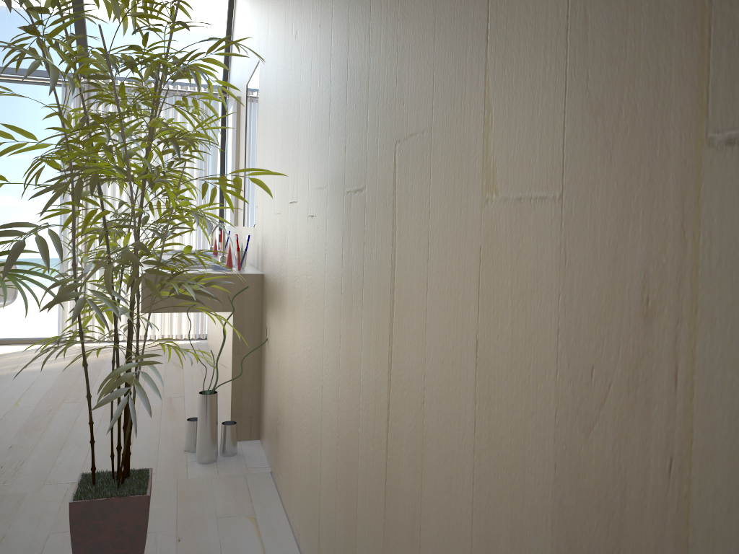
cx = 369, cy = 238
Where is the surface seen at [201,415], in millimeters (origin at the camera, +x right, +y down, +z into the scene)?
(-697, 734, 2656)

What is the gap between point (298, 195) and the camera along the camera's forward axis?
2.14m

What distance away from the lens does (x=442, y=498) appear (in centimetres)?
95

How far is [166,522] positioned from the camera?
2.14m

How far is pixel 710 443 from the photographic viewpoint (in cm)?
48

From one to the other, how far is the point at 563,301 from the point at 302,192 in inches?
58.7

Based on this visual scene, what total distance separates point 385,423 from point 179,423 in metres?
2.27

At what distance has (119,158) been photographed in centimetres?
174

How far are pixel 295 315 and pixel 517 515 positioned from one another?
1463 millimetres

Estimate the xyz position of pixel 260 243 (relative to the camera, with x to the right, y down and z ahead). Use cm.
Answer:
(-53, 2, 310)

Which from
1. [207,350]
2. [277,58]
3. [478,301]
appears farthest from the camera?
[207,350]

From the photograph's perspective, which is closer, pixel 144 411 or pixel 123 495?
pixel 123 495

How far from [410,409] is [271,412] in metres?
1.66

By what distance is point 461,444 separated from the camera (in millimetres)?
891

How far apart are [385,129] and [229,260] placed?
6.61 feet

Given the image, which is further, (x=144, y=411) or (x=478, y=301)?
(x=144, y=411)

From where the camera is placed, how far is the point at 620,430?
58 centimetres

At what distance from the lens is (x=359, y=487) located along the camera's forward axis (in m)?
1.38

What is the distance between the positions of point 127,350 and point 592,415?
142cm

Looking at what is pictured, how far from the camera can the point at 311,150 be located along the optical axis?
6.38 ft

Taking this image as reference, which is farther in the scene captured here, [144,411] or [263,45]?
[144,411]

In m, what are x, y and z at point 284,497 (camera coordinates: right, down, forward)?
(-0.30, 0.92, 2.28)

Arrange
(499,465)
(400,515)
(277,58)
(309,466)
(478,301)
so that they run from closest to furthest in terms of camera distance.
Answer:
(499,465) → (478,301) → (400,515) → (309,466) → (277,58)
